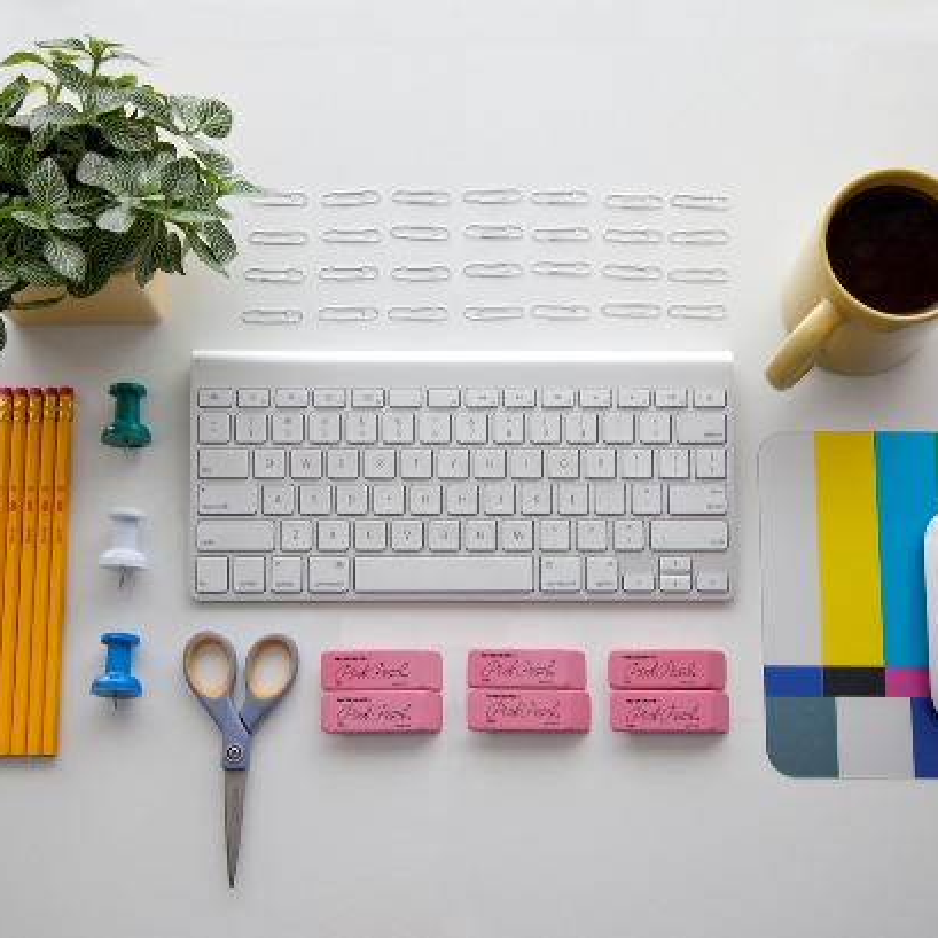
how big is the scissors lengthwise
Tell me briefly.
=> The span of the scissors along its longest direction is 0.121 m.
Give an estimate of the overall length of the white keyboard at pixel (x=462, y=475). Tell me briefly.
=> The estimate for the length of the white keyboard at pixel (x=462, y=475) is 0.279 m.
